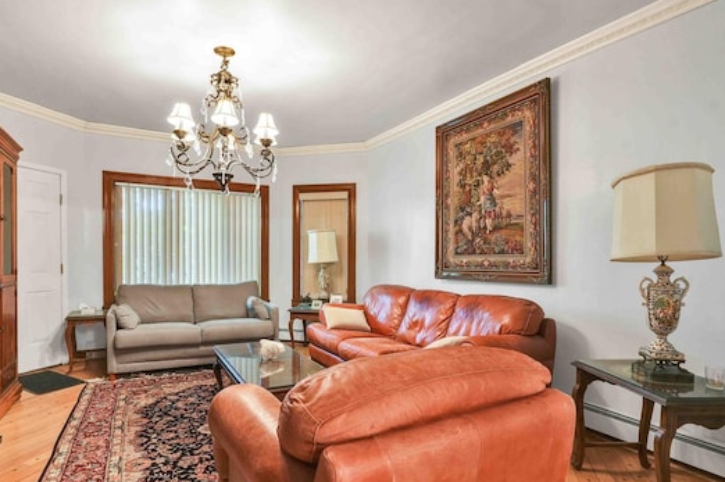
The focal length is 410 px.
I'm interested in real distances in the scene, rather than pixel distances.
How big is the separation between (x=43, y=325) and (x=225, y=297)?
1.90 m

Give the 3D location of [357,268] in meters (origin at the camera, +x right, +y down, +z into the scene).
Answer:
(-0.08, 0.39, 5.66)

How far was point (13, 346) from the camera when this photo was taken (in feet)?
10.5

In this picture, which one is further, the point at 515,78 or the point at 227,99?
the point at 515,78

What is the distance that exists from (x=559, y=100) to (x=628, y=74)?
492mm

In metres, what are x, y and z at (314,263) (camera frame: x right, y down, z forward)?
(-0.66, 0.31, 5.52)

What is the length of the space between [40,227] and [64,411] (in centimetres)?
216

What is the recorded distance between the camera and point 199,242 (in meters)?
5.36

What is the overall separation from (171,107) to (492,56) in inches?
124

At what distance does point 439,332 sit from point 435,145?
78.9 inches

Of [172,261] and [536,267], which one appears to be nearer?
[536,267]

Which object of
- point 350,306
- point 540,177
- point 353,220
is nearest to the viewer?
point 540,177

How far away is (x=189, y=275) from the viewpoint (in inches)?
208

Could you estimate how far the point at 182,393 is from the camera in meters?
3.47

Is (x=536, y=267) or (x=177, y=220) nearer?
(x=536, y=267)

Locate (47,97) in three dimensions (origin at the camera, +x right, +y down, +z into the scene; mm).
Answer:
(-3086, -1400, 3840)

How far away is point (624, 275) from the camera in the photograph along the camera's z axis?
2.82 metres

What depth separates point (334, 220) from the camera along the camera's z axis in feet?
18.9

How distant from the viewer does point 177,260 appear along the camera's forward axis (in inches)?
204

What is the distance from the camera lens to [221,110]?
2.73 meters

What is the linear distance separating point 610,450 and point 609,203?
1.61 meters

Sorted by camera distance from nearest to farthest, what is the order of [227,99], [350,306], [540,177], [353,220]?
[227,99]
[540,177]
[350,306]
[353,220]

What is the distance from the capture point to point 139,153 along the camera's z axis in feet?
16.3
